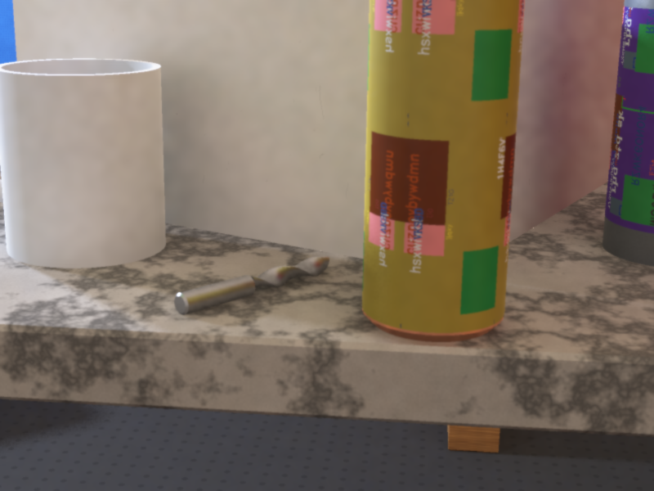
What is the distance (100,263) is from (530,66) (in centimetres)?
21.9

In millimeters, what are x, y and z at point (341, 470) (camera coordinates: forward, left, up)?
(1973, -28, -437)

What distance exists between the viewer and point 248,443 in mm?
2076

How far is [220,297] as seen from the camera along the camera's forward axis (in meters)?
0.392

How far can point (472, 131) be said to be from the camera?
33.8 centimetres

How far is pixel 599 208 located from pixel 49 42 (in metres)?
0.309

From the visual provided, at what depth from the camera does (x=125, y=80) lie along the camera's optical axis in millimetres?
429

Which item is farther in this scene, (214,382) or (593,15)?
(593,15)

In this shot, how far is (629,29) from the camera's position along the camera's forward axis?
44.8cm

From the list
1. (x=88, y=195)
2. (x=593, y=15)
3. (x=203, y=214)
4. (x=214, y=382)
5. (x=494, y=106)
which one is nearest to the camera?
(x=494, y=106)

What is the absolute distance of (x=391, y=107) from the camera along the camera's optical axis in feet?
1.125

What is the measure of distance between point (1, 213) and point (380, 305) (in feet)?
0.837

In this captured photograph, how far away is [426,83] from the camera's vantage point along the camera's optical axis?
334mm

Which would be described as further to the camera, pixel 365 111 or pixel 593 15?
pixel 593 15

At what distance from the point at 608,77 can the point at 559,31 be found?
102 millimetres

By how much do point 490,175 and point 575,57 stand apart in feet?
0.721

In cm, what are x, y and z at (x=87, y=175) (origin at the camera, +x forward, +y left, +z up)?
(43.1, 10.2, 3.0)

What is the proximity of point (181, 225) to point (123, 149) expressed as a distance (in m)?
0.084

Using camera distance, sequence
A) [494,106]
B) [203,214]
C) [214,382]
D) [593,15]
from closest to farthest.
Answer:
[494,106]
[214,382]
[203,214]
[593,15]

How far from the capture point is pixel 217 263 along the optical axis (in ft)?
1.481

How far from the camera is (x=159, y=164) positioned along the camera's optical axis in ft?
1.504

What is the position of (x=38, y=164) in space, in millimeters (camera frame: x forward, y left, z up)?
(430, 122, 34)

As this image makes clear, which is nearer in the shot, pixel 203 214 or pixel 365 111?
pixel 365 111
